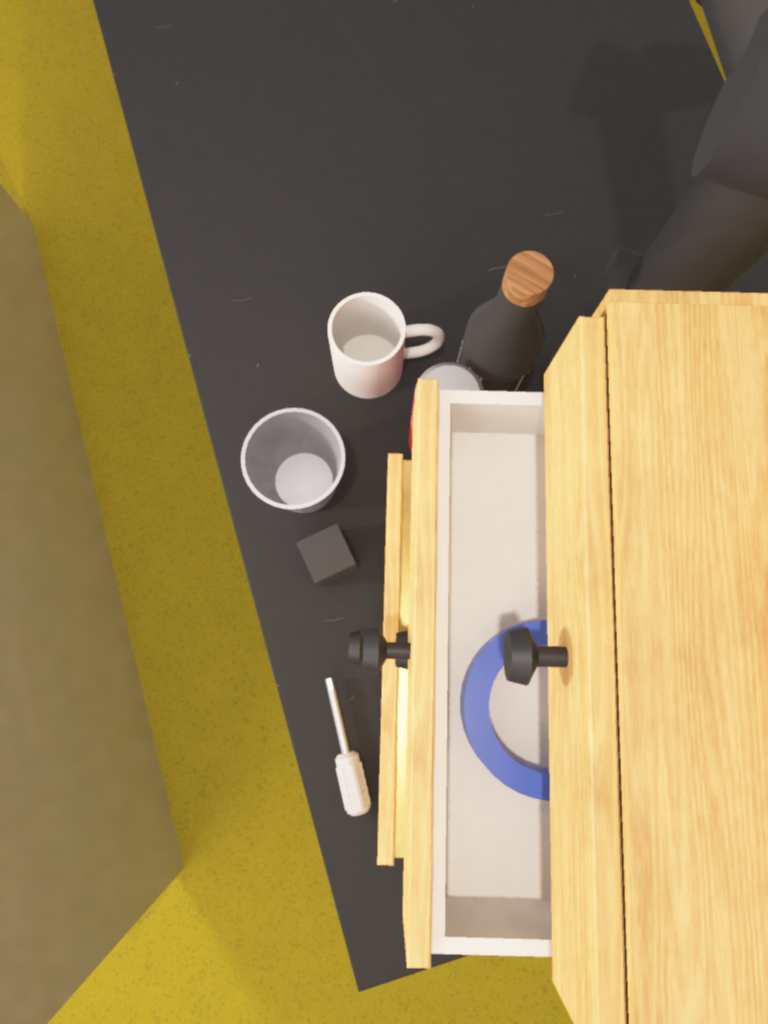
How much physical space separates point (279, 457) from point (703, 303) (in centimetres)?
40.8

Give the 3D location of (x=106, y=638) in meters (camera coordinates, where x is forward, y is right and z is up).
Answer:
(1.235, -0.477, -0.218)

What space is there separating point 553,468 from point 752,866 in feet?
0.648

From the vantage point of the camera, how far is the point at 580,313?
69.9 cm

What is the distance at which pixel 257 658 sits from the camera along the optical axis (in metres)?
1.347

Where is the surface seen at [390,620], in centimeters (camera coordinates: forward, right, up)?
(56.3, 0.5, -8.5)

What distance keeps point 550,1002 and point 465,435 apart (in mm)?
1197

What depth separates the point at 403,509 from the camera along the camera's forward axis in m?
0.593

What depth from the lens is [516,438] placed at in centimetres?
49.0

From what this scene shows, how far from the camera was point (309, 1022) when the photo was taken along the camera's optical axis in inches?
48.68

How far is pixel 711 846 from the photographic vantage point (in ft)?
0.940

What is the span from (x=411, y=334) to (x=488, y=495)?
20.2 centimetres

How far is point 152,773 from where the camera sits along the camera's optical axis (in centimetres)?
126.3

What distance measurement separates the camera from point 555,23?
75.8 cm

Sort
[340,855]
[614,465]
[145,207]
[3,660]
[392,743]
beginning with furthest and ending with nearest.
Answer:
[145,207] > [3,660] > [340,855] > [392,743] > [614,465]

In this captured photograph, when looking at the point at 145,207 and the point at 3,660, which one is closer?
the point at 3,660

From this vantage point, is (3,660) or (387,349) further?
(3,660)

